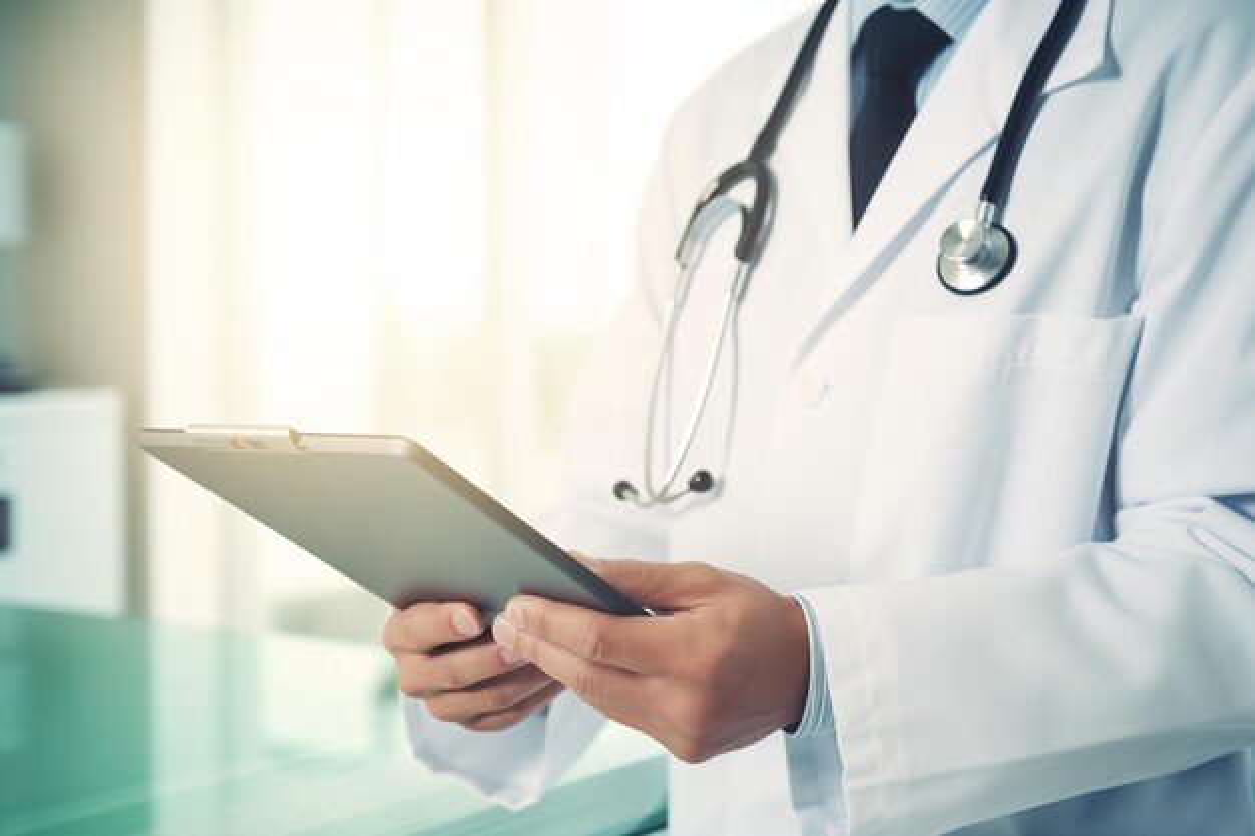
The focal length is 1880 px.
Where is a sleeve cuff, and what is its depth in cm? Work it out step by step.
Position in the image: (816, 682)
Opposite edges: (804, 596), (816, 732)
Apparent size = sqrt((816 - 804)^2 + (732 - 596)^2) = 137 px
Physical size: about 6.9 cm
Distance from the camera = focal length * physical size / apparent size = 1880 * 6.9 / 137 = 94.7 cm
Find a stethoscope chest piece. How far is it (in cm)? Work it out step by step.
Position in the image: (975, 253)
Opposite edges: (953, 289), (991, 207)
Apparent size = sqrt((991 - 953)^2 + (289 - 207)^2) = 90 px
Physical size: about 5.1 cm
Distance from the camera = focal length * physical size / apparent size = 1880 * 5.1 / 90 = 106.5 cm
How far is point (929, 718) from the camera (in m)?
0.942
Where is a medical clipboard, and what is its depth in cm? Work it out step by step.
Position in the image: (383, 514)
Opposite edges: (143, 430), (648, 614)
Apparent size = sqrt((648 - 143)^2 + (614 - 430)^2) = 537 px
Physical size: about 26.9 cm
Distance from the camera = focal length * physical size / apparent size = 1880 * 26.9 / 537 = 94.2 cm
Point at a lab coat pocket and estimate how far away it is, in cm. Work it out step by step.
Position in the image: (989, 440)
Opposite edges: (857, 578), (1115, 317)
Apparent size = sqrt((1115 - 857)^2 + (578 - 317)^2) = 367 px
Physical size: about 20.7 cm
Distance from the camera = focal length * physical size / apparent size = 1880 * 20.7 / 367 = 106.0 cm
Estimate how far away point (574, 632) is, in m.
0.914
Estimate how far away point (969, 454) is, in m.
1.057
